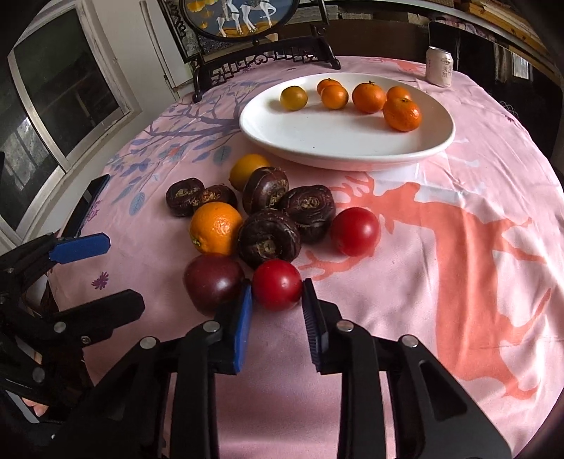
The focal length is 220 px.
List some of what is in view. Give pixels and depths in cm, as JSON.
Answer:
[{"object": "dark purple plum", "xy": [213, 282], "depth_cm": 11.5}, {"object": "oval white plate", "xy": [347, 145], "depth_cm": 20.0}]

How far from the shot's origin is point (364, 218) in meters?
0.126

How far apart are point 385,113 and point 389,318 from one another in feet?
0.682

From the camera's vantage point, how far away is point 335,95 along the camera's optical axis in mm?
228

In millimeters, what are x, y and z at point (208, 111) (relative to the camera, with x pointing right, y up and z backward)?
(-148, 250, -387)

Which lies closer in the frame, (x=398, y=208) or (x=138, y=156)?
(x=398, y=208)

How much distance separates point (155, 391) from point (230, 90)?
56.0cm

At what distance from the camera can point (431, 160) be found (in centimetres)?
17.1

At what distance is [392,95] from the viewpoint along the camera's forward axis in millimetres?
209

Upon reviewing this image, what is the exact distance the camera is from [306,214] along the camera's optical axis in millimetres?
143

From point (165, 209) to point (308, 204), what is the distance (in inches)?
6.30

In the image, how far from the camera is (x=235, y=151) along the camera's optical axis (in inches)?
9.69

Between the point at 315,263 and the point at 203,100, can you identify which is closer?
the point at 315,263

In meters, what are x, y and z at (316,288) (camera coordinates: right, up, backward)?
(0.023, -0.036, -0.132)

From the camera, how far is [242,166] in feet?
0.580

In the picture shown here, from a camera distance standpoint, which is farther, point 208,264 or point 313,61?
point 313,61

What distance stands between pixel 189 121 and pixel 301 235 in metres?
0.380

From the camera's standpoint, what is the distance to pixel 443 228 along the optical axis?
13.0 centimetres
